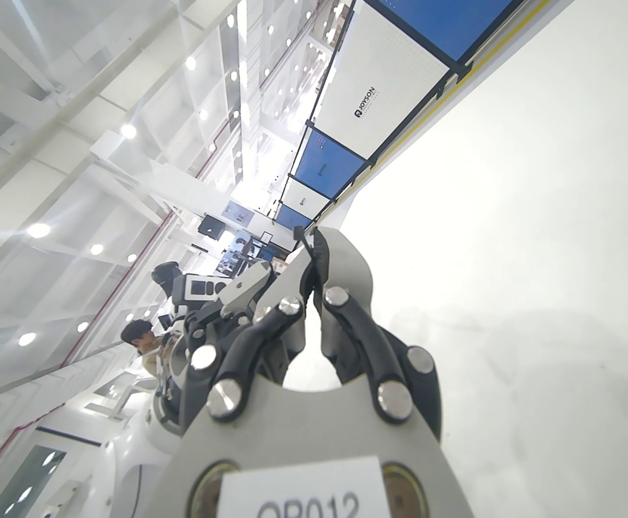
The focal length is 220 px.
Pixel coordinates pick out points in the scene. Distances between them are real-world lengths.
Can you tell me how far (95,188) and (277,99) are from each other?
387.6 centimetres

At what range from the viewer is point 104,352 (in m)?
4.222

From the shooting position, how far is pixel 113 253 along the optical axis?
3.866 m

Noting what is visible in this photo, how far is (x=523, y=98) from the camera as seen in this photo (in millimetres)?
232

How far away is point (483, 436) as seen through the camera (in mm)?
132

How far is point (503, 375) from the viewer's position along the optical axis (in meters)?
0.137

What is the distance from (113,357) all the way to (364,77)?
636.9cm

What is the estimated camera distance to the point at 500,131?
0.241 meters

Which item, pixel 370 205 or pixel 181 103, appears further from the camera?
pixel 181 103

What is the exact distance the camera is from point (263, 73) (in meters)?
4.678

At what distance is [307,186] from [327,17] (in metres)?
4.696

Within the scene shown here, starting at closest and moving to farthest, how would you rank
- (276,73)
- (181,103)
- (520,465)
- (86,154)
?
(520,465) → (86,154) → (181,103) → (276,73)

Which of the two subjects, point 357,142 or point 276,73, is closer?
point 357,142

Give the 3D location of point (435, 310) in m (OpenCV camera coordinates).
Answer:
(0.100, 0.065, 0.207)

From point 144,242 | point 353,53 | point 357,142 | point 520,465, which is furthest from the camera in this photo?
point 144,242

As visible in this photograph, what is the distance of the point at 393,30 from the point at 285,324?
1.899 m

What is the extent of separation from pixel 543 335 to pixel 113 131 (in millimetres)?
3975

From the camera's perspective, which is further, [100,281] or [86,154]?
[100,281]

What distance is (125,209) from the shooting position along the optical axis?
145.29 inches

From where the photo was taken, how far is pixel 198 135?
4.110 meters

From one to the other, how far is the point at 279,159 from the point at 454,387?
5787 mm

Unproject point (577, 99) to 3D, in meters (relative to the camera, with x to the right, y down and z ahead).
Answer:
(0.199, -0.115, 0.175)

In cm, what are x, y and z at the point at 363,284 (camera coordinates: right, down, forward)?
(1.5, 1.9, 9.8)
